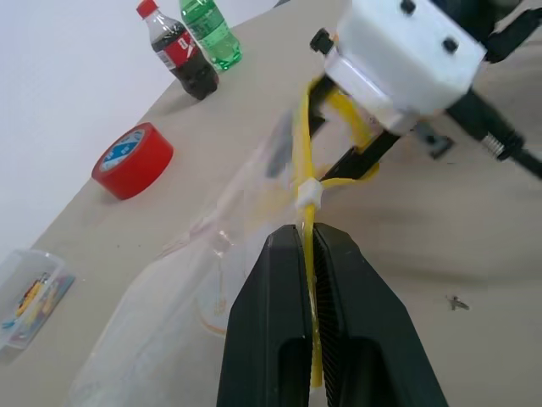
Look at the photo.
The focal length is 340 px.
In camera coordinates, the spot at [231, 60] has a depth of 22 inches.
The actual distance between the spot at [456, 120] and the spot at [441, 64] is close to 1 inch.
From where the picture was taken, the spot at [369, 170] is about 8 inches away.
In this image, the depth of the spot at [456, 120] is roughly 5 inches.
The photo places the spot at [115, 192] at a depth of 17 inches.
Looking through the camera, the spot at [428, 143] is about 6 inches away.
From the look of it, the spot at [441, 64] is 4 inches from the camera.
